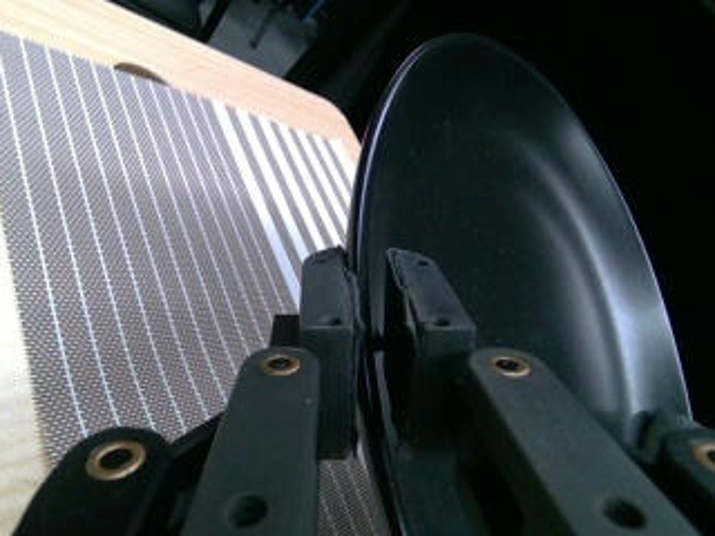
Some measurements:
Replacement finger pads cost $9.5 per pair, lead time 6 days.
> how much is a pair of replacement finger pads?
A pair of replacement finger pads costs $9.5.
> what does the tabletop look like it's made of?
Light wood or wood laminate
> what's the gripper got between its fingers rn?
Rim of a black plate
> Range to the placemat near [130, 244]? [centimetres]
23.0
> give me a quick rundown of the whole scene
A dark two-finger gripper has the rim of a glossy black round plate between its fingers, with the plate tilted up on edge. To the left is a woven mat with light stripes on a light wood-look table. The background on the right is almost entirely black.
